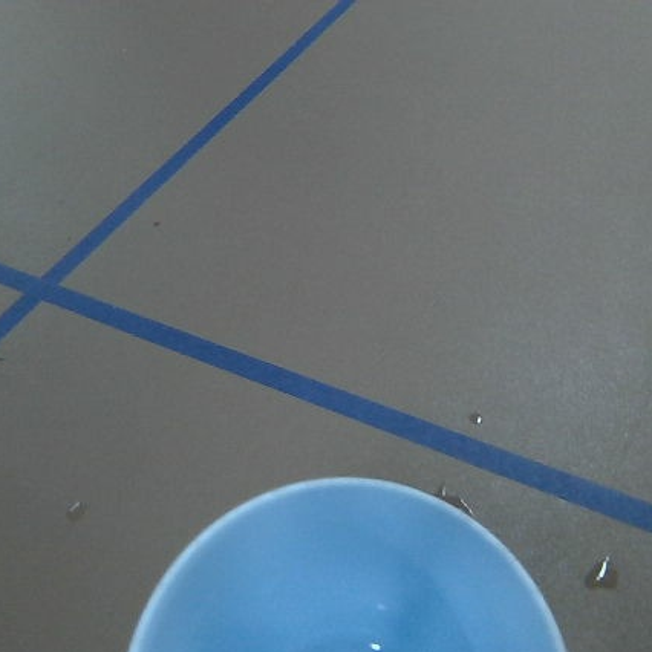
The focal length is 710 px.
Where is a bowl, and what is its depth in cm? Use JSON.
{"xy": [343, 603], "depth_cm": 17.1}
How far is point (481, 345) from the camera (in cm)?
26.8
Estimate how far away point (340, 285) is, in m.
0.294
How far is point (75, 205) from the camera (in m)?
0.340
